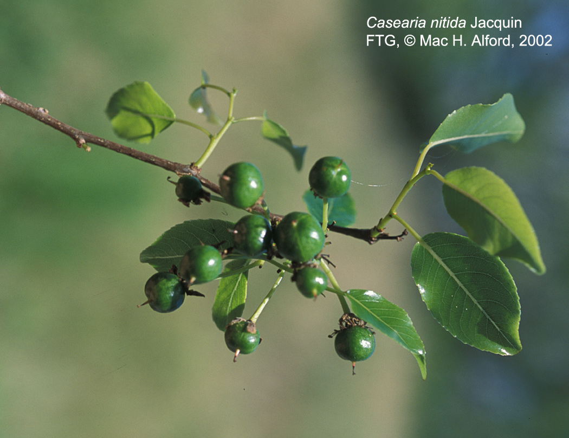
Hey, how wide's the fruit cluster?
3.6 centimeters
How wide does the hand have to open to take the green leaf at <467, 291>?
1.7 centimeters
What is the longest dimension of the green leaf at <467, 291>?
2.8 centimeters
The green stem at <221, 130> — depth?
11.0 centimeters
How far does the camera sit from the fruit cluster?
8.9 centimeters
